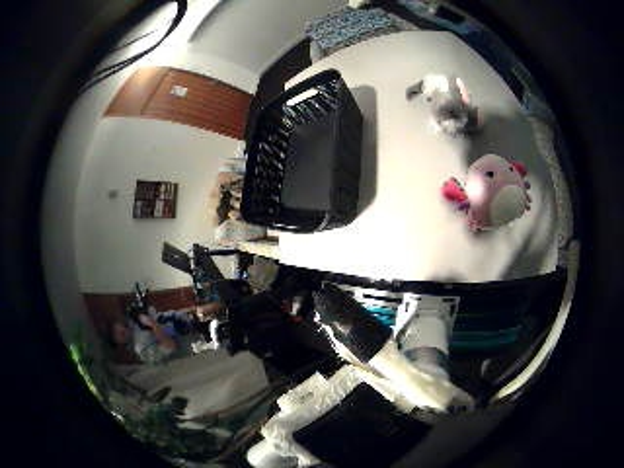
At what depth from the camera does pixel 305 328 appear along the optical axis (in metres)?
1.308

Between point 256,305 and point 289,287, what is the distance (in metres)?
0.302

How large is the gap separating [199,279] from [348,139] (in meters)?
1.273

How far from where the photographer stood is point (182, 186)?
5.725ft

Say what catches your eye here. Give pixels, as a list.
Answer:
- black mesh container (312, 153)

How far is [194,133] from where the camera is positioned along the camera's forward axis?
68.69 inches

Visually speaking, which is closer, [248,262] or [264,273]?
[264,273]

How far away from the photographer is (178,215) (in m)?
1.738

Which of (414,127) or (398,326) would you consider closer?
(414,127)

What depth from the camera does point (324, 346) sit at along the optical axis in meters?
1.174

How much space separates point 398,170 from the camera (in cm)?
26.3

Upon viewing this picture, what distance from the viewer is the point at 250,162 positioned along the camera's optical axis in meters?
0.383

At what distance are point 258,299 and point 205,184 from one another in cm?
220.5

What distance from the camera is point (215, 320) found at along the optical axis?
58.6cm

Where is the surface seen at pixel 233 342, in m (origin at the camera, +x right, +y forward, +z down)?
(-0.437, 0.658, 0.650)

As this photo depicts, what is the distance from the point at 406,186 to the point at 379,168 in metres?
0.072

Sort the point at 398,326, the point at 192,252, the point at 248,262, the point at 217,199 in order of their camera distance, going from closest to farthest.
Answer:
the point at 398,326
the point at 217,199
the point at 192,252
the point at 248,262

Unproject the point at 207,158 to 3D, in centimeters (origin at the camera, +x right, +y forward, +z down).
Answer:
(-168.9, 200.5, -119.7)
